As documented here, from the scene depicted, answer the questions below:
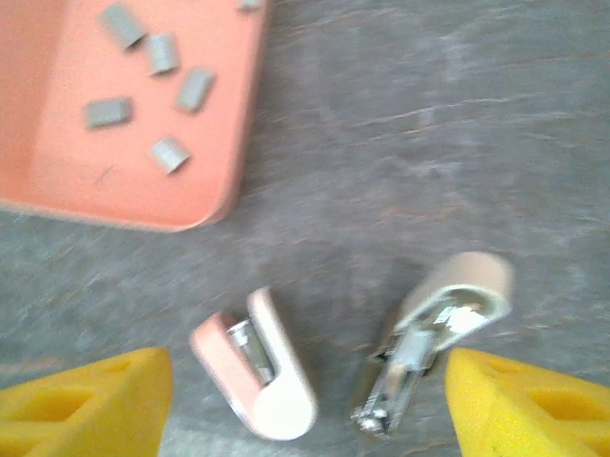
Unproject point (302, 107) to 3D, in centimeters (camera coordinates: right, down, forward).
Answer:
(-0.1, -6.6, 20.6)

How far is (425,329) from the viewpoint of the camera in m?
0.171

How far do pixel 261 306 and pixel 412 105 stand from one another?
132mm

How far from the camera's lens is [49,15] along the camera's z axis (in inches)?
8.08

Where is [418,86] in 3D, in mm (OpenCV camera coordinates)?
(62, -78, 204)

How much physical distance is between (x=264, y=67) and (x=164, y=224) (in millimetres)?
101

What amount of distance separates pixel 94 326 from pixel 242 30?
0.593ft

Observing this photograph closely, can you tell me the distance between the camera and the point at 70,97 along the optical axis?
21.1 cm

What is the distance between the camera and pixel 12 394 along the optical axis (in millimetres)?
68

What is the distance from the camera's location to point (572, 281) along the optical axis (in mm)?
191

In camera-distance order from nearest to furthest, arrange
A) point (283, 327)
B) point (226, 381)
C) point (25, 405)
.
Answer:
point (25, 405) < point (226, 381) < point (283, 327)

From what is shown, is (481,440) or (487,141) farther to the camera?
(487,141)

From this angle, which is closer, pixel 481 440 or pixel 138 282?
pixel 481 440

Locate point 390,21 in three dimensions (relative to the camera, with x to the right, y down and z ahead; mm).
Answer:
(48, -116, 207)

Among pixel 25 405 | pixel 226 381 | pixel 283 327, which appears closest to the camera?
pixel 25 405

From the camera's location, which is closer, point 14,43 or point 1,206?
point 14,43

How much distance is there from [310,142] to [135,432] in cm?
16.0

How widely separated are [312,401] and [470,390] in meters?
0.101

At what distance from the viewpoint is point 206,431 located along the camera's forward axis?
19.4 cm

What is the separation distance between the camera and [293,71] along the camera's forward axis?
20.8 centimetres

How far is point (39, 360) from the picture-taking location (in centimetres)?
20.2

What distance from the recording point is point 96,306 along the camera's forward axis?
202 mm

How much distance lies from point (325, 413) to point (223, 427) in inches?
2.09
